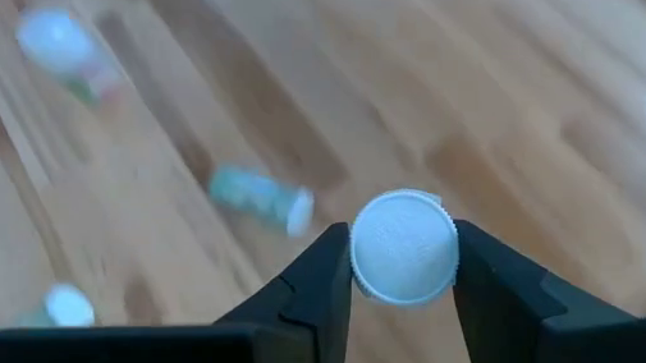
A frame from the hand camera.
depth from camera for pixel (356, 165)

28.5 cm.

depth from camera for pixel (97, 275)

27.0 cm.

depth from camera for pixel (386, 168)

28.3 cm.

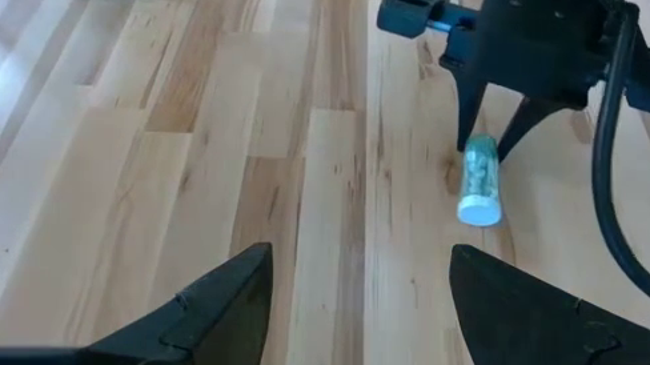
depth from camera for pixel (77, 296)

26.0 cm.

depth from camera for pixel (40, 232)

28.3 cm.

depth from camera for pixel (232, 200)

29.8 cm.

